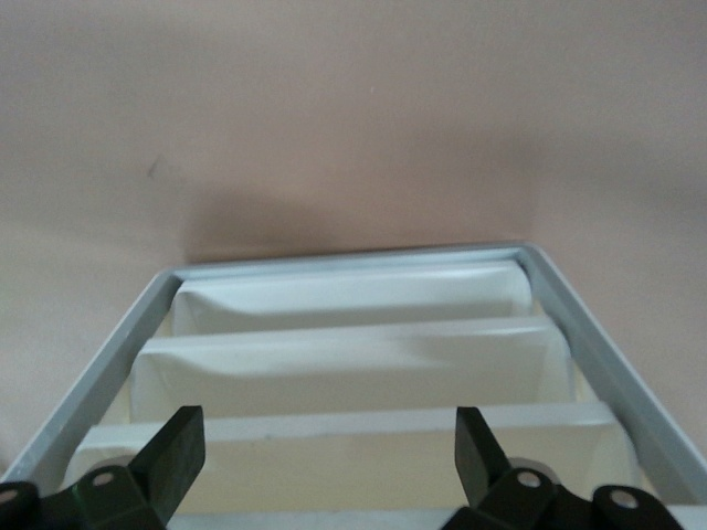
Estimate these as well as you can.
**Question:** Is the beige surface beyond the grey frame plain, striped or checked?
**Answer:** Plain

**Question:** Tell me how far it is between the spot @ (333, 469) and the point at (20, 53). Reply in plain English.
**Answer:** The real-world distance between the spot @ (333, 469) and the point at (20, 53) is approximately 305 mm.

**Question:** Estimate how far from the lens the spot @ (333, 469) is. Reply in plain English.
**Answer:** The z-distance from the camera to the spot @ (333, 469) is 208 mm.

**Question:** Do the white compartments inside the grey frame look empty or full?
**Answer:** They look empty

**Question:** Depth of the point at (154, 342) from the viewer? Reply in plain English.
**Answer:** The distance between the lens and the point at (154, 342) is 265 mm.

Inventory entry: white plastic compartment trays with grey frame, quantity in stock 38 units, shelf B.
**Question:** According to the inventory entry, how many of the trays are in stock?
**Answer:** There are 38 units in stock.

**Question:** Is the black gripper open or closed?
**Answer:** Open

